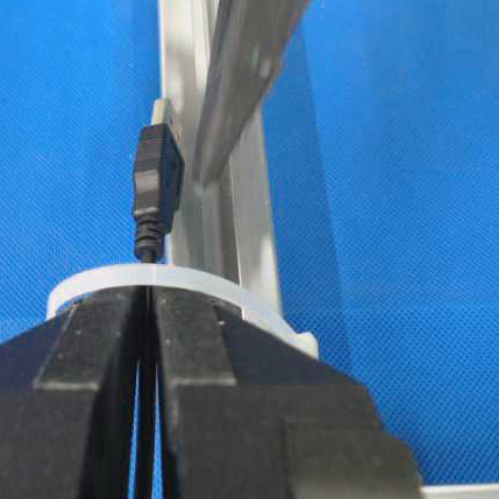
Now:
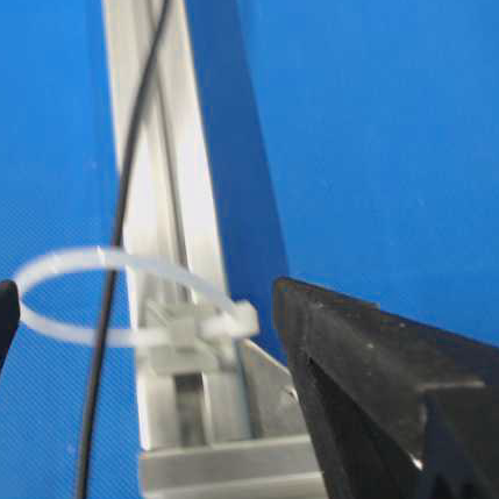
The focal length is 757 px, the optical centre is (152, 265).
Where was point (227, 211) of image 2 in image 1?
[276, 217]
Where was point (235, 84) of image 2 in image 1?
[290, 76]
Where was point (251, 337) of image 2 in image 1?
hidden
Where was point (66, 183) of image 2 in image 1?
[98, 172]
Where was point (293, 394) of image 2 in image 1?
hidden
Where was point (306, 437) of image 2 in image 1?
hidden
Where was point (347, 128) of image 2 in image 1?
[412, 135]
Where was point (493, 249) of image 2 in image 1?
out of view
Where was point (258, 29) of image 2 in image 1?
[318, 18]
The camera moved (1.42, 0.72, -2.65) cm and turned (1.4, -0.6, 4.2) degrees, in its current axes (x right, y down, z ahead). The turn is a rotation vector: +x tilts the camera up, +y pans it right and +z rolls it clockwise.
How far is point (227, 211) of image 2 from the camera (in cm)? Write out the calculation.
Match in image 1: (276, 217)
Lens distortion: small
With the camera's turn undone = (276, 217) rotated by (-1.4, 0.6, -4.2) degrees = (281, 226)
Parallax in x = 281 - 227 = 54 px
Pixels from centre = 281 - 152 = 129 px
Depth = (focal length * move right - pixels from centre * move ahead) / parallax = (757 * 1.42 - 129 * (-2.65)) / 54 = (1074.94 - (-341.85)) / 54 = 1416.79 / 54 = 26.2 cm
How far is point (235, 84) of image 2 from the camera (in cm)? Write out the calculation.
Match in image 1: (290, 76)
Lens distortion: small
With the camera's turn undone = (290, 76) rotated by (-1.4, 0.6, -4.2) degrees = (284, 85)
Parallax in x = 284 - 235 = 49 px
Pixels from centre = 284 - 152 = 132 px
Depth = (focal length * move right - pixels from centre * move ahead) / parallax = (757 * 1.42 - 132 * (-2.65)) / 49 = (1074.94 - (-349.8)) / 49 = 1424.74 / 49 = 29.1 cm
